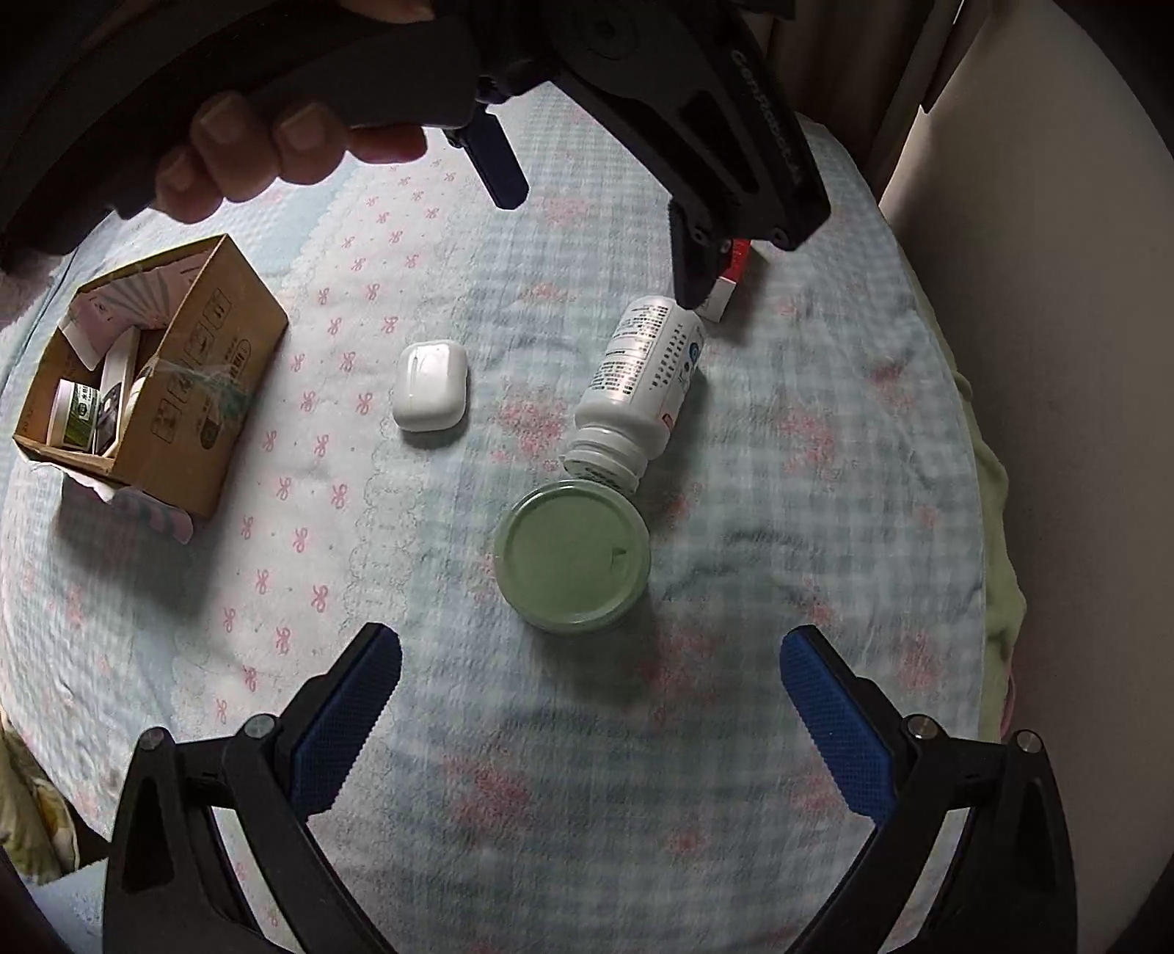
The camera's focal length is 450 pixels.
- Is the breadth of the green lid smaller than 5 in? Reply YES or NO.
- YES.
